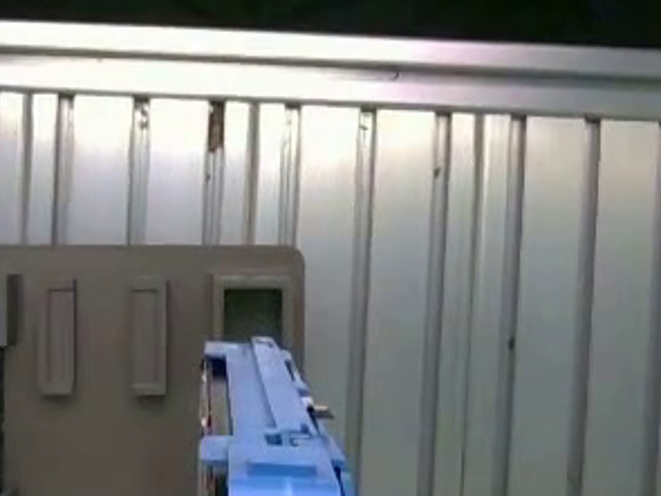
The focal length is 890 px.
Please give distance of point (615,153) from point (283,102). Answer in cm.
Roughly 17.8 cm

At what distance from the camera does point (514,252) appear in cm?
Roughly 49.0 cm

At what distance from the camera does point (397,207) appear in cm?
Roughly 47.9 cm

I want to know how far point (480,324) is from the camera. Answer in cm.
Roughly 48.7 cm

